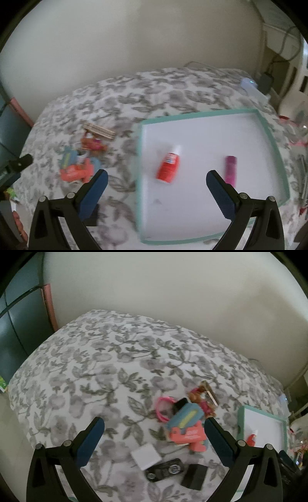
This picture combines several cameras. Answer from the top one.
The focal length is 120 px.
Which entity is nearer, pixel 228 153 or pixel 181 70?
pixel 228 153

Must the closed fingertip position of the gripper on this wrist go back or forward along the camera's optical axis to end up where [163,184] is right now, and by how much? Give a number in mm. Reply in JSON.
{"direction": "forward", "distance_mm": 65}

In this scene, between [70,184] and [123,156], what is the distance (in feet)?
0.542

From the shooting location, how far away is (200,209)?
6.19 inches

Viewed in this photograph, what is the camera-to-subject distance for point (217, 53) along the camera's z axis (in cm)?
36.2

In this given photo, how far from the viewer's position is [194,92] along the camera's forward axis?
12.36 inches

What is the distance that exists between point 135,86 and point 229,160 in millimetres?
360

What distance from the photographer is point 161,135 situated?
25.0cm

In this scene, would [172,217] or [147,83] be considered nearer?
[172,217]

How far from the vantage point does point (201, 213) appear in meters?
0.152

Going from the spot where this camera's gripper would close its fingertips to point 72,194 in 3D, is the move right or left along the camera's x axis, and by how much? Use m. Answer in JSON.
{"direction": "left", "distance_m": 0.059}

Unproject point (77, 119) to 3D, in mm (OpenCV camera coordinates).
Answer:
(-277, -56, 354)

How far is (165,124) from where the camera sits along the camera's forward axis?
253 mm

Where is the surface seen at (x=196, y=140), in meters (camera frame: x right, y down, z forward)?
(0.082, 0.010, 0.228)

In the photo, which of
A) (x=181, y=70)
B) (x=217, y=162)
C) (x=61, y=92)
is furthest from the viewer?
(x=61, y=92)

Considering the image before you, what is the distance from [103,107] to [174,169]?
0.301 meters

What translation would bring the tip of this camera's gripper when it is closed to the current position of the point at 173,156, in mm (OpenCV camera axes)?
(29, 0, 69)

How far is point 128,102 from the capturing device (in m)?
0.338

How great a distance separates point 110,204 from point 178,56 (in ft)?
1.777

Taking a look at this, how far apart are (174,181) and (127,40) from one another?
522 millimetres

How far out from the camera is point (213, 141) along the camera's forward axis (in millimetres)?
220

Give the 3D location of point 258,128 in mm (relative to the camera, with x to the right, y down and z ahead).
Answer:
(249, -16, 210)

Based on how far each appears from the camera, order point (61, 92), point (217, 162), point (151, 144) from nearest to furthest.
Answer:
point (217, 162), point (151, 144), point (61, 92)

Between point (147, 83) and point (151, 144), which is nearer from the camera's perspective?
point (151, 144)

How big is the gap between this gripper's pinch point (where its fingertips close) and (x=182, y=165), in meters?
0.093

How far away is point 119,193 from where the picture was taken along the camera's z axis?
0.654 feet

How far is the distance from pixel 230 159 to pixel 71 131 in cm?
45.4
